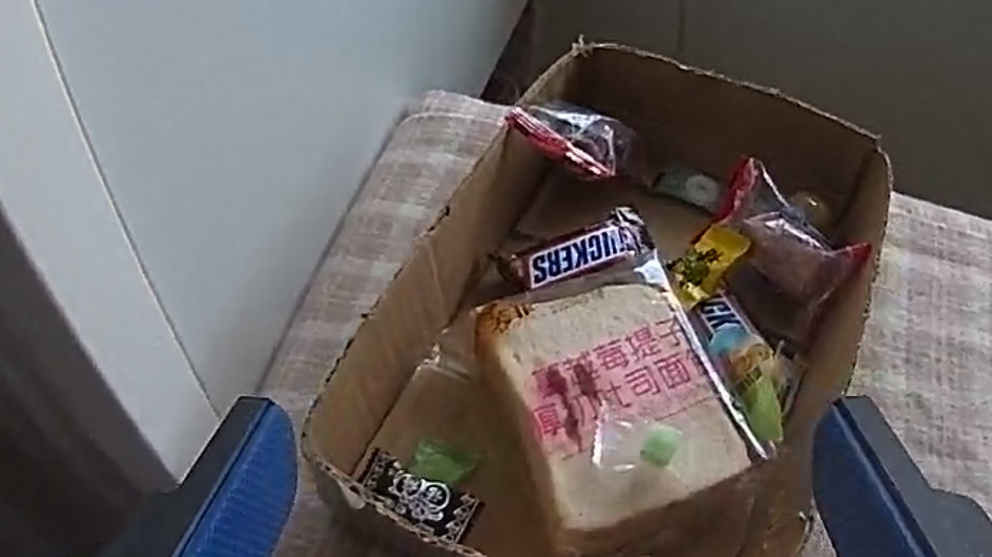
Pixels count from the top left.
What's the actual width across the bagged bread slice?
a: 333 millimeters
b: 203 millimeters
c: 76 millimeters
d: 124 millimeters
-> c
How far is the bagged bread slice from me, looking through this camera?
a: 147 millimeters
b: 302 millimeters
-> b
